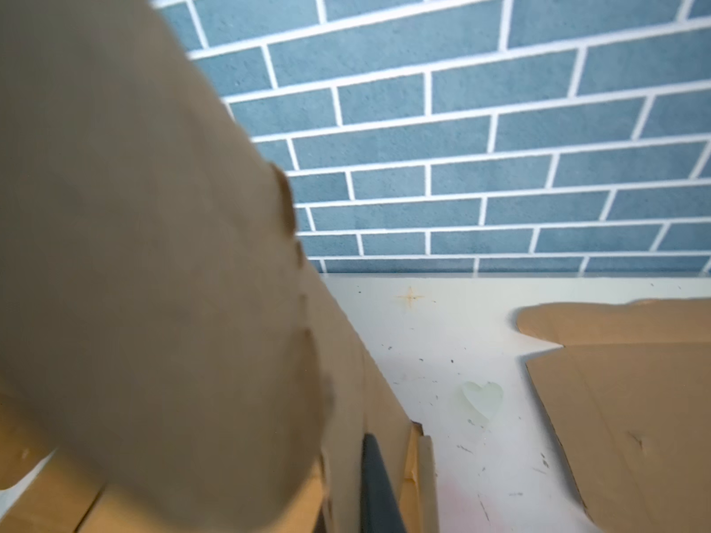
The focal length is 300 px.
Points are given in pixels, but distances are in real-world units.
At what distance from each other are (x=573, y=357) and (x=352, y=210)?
278 mm

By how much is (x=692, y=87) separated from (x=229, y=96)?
1.413ft

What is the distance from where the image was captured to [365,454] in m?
0.082

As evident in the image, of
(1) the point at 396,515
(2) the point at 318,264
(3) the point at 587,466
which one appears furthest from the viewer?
(2) the point at 318,264

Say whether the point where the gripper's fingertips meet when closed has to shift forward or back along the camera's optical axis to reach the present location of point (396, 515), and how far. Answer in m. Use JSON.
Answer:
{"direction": "back", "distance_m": 0.030}

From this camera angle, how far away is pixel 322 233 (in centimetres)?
42.5

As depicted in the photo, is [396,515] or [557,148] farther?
[557,148]

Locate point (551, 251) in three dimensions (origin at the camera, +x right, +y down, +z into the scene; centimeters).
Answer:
(24.3, -1.7, 37.5)

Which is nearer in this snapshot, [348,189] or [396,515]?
[396,515]

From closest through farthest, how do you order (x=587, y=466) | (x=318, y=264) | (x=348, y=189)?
(x=587, y=466) < (x=348, y=189) < (x=318, y=264)

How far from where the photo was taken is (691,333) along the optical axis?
275 mm

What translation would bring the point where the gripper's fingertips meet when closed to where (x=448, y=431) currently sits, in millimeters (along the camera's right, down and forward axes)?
(78, 75, 153)

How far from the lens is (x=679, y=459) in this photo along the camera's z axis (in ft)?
0.676

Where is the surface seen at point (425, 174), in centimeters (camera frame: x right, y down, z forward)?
(8.0, -9.7, 34.7)

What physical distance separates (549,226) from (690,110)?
0.138 meters

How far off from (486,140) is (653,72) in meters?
0.132

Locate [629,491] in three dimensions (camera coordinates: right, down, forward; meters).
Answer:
(0.186, 0.143, 0.197)

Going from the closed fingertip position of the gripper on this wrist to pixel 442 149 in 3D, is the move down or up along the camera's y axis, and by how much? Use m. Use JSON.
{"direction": "up", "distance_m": 0.170}

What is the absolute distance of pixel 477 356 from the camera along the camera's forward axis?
294 millimetres

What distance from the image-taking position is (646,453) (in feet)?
0.694

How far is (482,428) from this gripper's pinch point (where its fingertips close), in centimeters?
19.8

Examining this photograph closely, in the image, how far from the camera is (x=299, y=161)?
1.208 ft

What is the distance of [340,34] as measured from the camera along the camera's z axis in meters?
0.286

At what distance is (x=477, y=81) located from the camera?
0.286 meters

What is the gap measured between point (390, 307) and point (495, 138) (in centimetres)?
20.2

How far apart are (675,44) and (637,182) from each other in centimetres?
11.1

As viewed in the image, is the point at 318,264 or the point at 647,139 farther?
the point at 318,264
